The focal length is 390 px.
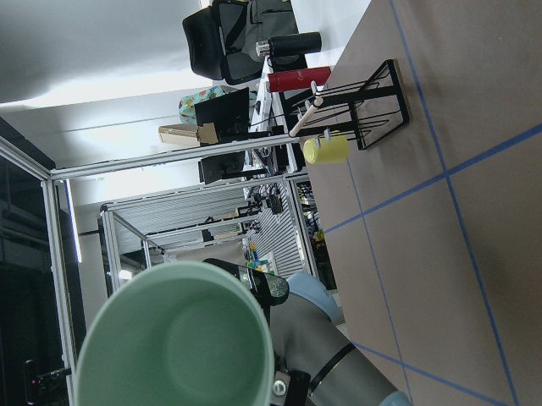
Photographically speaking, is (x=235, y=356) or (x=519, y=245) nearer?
(x=235, y=356)

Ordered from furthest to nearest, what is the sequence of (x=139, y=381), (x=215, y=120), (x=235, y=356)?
(x=215, y=120) → (x=235, y=356) → (x=139, y=381)

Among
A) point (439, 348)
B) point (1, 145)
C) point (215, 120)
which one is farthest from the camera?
point (215, 120)

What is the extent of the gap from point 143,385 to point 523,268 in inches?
21.47

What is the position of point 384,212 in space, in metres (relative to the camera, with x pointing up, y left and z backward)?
(-0.027, -0.273, -0.946)

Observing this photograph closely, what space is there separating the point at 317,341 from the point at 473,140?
397mm

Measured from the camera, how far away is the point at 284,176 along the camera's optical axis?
215.0 centimetres

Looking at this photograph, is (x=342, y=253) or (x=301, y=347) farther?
(x=342, y=253)

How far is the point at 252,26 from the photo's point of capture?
245.1 cm

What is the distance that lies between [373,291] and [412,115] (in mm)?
555

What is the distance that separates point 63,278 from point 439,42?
4.357 feet

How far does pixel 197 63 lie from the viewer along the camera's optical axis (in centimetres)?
243.8

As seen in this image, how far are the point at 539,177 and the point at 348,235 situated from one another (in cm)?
73.4

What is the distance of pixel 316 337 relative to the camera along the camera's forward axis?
1.489ft

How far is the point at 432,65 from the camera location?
26.11 inches

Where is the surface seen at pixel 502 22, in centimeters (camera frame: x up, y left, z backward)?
(23.5, -30.3, -50.8)

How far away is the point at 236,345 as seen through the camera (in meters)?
0.245

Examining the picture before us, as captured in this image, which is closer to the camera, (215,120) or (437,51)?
(437,51)

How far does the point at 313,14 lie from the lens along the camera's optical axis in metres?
1.398

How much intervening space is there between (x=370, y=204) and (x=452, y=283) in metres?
0.329

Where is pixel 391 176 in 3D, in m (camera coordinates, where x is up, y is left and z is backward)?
(0.057, -0.270, -0.874)

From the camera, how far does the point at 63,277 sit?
134.5 centimetres

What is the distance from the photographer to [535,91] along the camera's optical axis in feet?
1.581
